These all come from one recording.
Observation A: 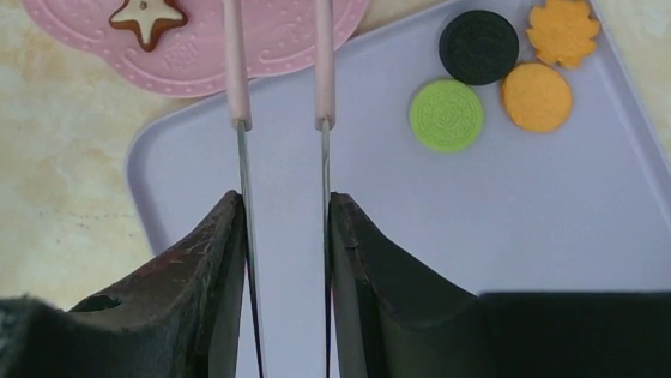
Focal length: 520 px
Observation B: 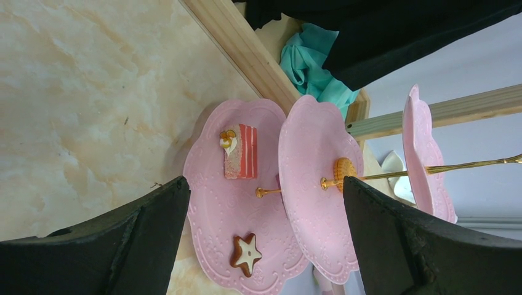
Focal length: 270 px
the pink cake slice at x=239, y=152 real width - 0.04 m
